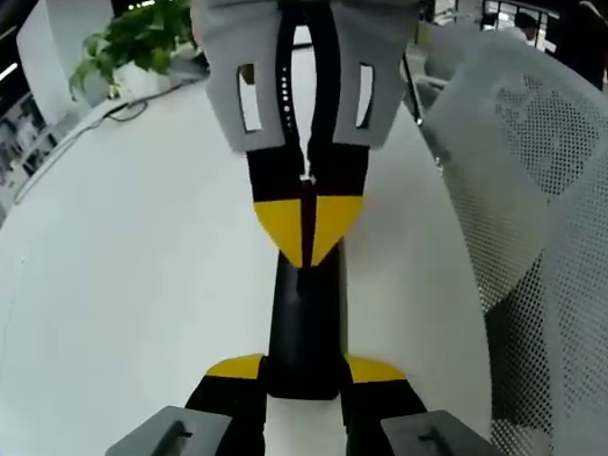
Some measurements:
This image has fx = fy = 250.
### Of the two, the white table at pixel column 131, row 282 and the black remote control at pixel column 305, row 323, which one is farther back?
The white table

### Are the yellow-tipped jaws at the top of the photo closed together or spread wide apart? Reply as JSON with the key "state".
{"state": "closed together"}

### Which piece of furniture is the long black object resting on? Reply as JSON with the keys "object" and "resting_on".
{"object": "long black object", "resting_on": "white table"}

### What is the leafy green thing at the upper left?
A potted plant

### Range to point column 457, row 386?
10.1 centimeters

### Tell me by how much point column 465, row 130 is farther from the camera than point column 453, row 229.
2.6 centimeters

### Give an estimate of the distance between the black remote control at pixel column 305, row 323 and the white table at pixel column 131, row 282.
15.2 centimeters

